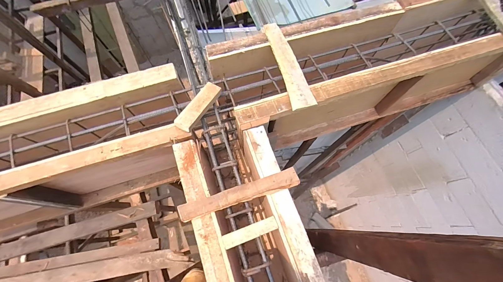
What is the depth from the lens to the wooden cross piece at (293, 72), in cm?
80.4
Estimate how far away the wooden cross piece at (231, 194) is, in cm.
64.9
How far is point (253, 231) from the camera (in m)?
0.61
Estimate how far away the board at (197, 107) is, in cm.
75.0
